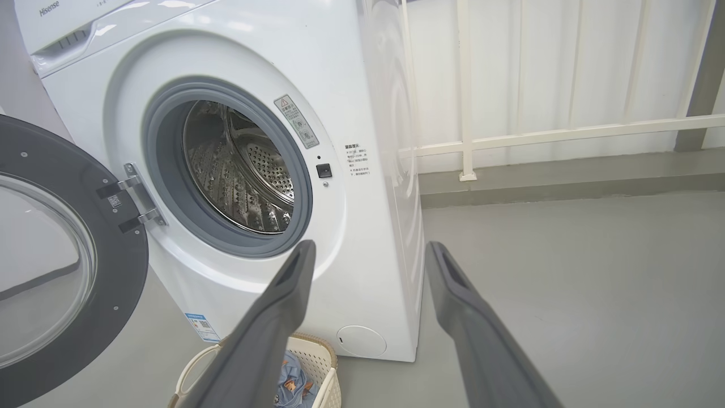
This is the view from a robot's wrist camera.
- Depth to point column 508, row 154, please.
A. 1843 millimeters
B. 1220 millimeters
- B.
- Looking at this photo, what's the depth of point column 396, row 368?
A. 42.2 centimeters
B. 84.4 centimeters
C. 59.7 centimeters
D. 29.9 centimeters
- C.
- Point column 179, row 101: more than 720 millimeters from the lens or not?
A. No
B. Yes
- A.
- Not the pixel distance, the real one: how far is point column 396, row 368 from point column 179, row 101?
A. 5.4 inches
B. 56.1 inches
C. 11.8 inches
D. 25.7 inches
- D.
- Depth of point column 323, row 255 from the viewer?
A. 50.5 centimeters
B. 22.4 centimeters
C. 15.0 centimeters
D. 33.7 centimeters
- A.
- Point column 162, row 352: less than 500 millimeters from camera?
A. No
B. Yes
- A.
